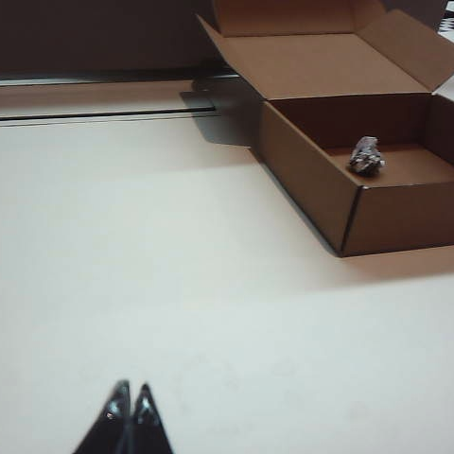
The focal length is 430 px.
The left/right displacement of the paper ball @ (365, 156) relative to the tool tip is 0.199 m right.
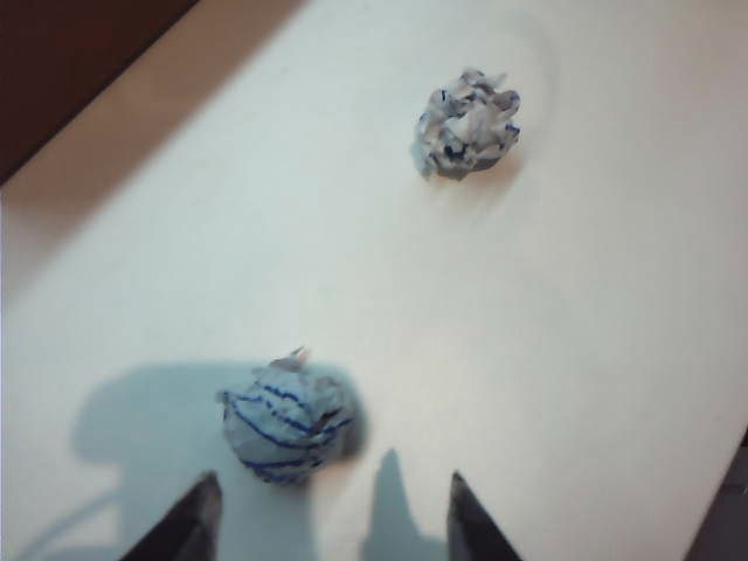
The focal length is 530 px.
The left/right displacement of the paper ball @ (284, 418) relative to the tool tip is 0.016 m left.
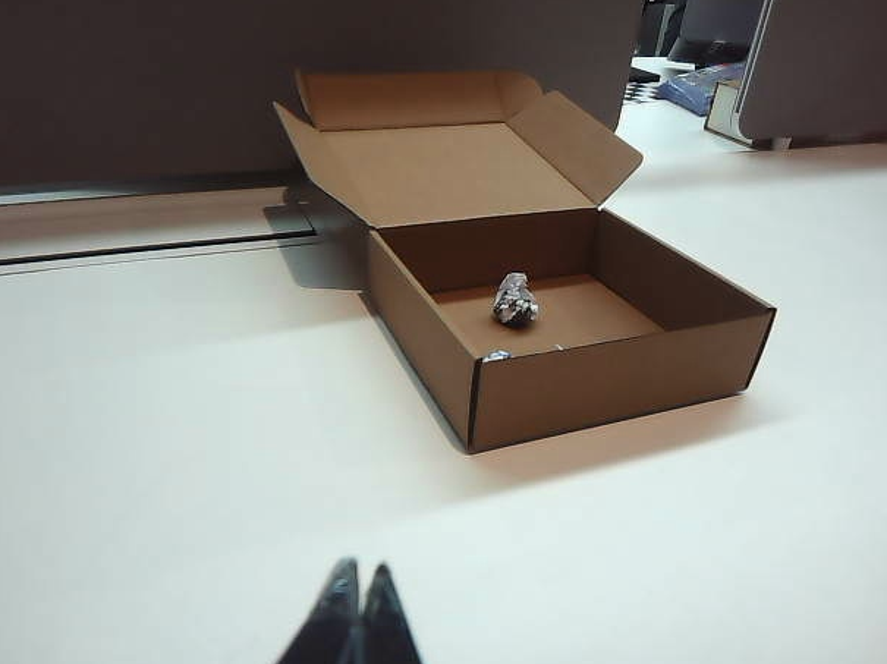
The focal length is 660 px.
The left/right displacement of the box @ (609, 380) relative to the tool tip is 0.110 m right.
